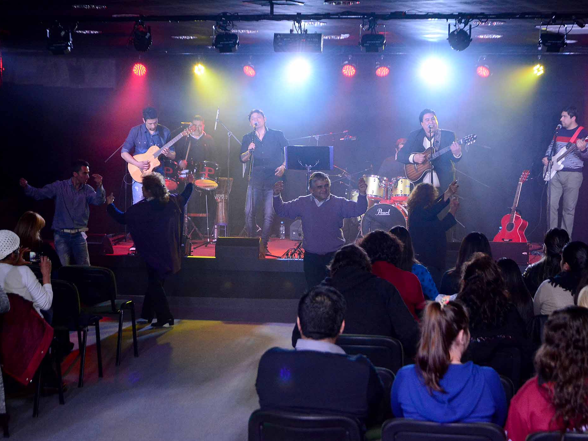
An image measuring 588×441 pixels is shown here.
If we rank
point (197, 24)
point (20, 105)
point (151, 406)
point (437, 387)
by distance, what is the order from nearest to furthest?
point (437, 387) < point (151, 406) < point (197, 24) < point (20, 105)

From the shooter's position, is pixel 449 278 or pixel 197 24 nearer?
pixel 449 278

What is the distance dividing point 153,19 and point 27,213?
379 centimetres

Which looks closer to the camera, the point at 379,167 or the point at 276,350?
the point at 276,350

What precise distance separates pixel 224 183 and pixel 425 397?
321 inches

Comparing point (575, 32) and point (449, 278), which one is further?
point (575, 32)

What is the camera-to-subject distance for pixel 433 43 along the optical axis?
31.2 ft

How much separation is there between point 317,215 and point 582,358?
372 cm

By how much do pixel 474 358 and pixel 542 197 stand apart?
805 centimetres

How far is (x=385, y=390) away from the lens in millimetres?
2504

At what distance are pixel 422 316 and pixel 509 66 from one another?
8941 mm

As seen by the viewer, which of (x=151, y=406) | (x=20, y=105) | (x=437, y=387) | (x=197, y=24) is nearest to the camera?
(x=437, y=387)

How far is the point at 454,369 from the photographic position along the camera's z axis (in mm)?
2139

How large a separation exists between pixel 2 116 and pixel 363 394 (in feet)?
32.1

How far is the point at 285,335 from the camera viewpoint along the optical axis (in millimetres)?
5999

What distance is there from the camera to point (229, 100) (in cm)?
1092

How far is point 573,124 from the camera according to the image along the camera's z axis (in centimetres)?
931

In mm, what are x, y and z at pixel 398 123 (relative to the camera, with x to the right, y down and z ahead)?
(1997, -1850, 10888)

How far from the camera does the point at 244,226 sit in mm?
10819

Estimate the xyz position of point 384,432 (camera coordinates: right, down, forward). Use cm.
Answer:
(32, 76, 203)

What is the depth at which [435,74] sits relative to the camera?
10402 mm

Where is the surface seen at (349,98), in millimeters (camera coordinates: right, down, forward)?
(1070, -2349, 10933)

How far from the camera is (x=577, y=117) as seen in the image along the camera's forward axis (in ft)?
33.1
